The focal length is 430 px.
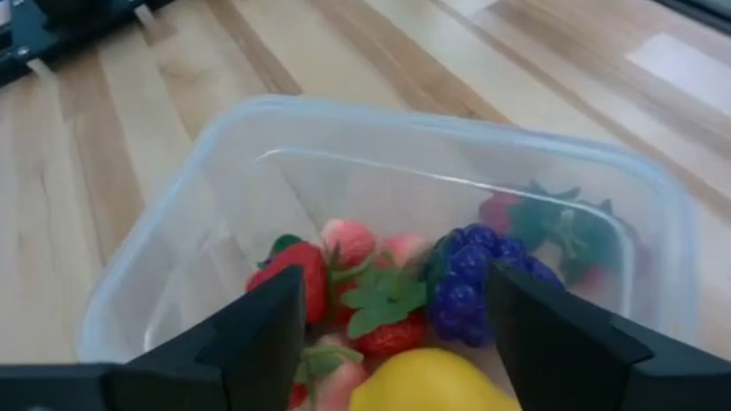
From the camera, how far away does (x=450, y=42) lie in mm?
305

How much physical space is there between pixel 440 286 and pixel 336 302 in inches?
1.76

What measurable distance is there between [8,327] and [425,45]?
0.323 meters

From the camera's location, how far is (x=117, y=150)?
1.014 ft

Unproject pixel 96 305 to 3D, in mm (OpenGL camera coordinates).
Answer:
(-89, -33, -137)

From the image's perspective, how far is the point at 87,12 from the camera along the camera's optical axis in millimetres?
385

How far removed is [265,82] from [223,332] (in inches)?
11.07

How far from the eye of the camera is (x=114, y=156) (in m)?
0.306

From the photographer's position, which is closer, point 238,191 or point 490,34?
point 238,191

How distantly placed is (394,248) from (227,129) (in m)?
0.088

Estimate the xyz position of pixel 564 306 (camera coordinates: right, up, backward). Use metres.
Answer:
(0.036, -0.018, -0.078)

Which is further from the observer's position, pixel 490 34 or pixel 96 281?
pixel 490 34

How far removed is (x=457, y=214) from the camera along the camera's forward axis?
175 mm

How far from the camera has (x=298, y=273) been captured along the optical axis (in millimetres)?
99

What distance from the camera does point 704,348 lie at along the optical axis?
6.88 inches

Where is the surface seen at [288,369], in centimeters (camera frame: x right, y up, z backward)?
(-1.6, -3.4, -8.7)

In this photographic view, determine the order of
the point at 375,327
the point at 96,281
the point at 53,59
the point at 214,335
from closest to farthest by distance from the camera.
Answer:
the point at 214,335
the point at 375,327
the point at 96,281
the point at 53,59

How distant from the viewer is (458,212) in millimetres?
174

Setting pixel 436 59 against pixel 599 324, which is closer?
pixel 599 324

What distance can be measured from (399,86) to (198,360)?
258mm

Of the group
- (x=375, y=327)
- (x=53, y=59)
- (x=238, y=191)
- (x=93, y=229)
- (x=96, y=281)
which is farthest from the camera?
(x=53, y=59)

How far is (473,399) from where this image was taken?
14.4 centimetres

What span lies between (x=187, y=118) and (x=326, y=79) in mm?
108
